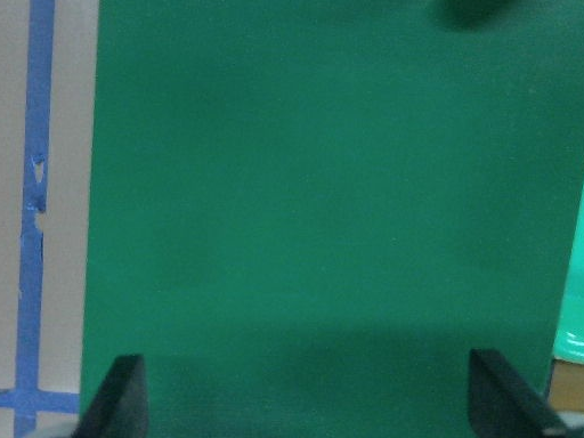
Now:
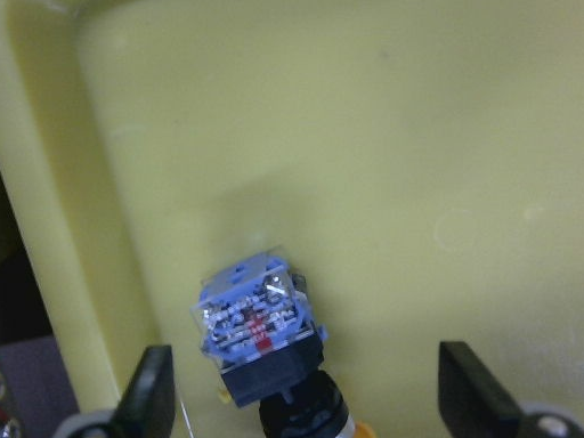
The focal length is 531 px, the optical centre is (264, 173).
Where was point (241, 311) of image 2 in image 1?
out of view
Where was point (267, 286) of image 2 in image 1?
out of view
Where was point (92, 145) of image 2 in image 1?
out of view
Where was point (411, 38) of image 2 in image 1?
out of view
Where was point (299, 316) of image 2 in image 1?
out of view
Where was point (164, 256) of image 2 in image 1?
out of view
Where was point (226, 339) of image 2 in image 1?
out of view
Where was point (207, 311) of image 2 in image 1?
out of view
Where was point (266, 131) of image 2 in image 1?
out of view
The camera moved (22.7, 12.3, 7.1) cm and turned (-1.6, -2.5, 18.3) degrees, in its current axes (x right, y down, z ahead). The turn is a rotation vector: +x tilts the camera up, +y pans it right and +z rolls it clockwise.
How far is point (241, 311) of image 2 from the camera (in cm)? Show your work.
Match in image 1: out of view, so can't triangulate
Depth: about 16.6 cm
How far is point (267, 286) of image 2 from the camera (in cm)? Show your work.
Match in image 1: out of view, so can't triangulate
Depth: about 16.7 cm
